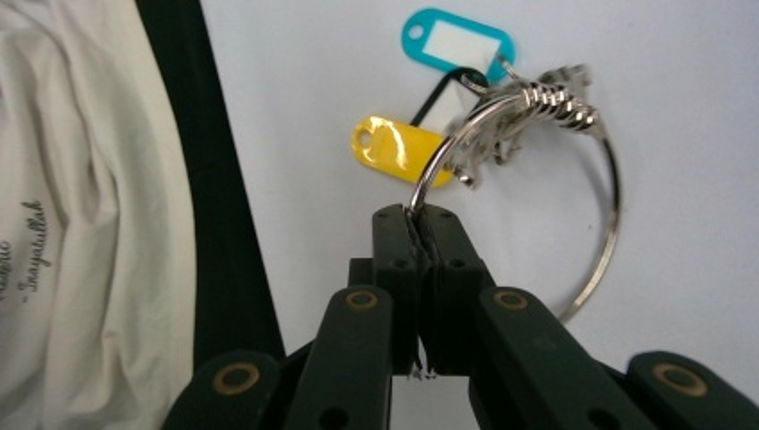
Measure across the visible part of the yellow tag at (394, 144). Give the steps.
Physical size ≈ 2.1 cm
Edges: (385, 173), (402, 124)
Size in the image = √((402 − 385)² + (173 − 124)²) = 52 px
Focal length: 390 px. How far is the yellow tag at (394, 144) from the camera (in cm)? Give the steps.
Distance = focal length × physical size / size in the image = 390 × 2.1 / 52 = 15.8 cm
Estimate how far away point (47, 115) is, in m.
0.282
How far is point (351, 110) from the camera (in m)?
0.174
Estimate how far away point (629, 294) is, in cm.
14.3
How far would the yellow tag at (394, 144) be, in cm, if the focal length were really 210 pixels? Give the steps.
Distance = focal length × physical size / size in the image = 210 × 2.1 / 52 = 8.5 cm
